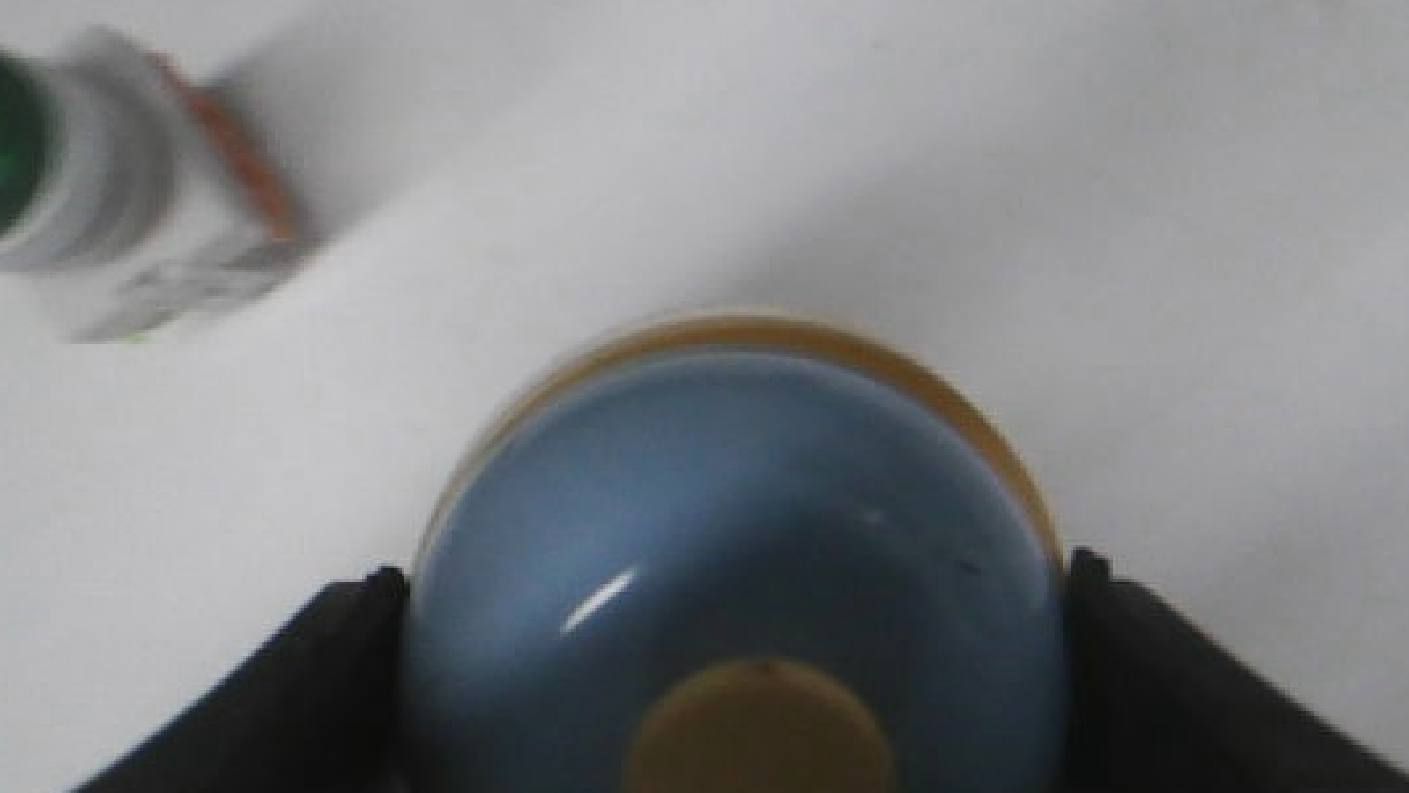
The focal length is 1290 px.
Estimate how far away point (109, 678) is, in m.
0.23
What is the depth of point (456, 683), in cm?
10.0
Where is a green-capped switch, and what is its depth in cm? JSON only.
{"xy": [40, 191], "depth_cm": 16.0}
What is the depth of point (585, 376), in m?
0.11
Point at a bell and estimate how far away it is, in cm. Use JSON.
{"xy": [736, 667], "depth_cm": 9.1}
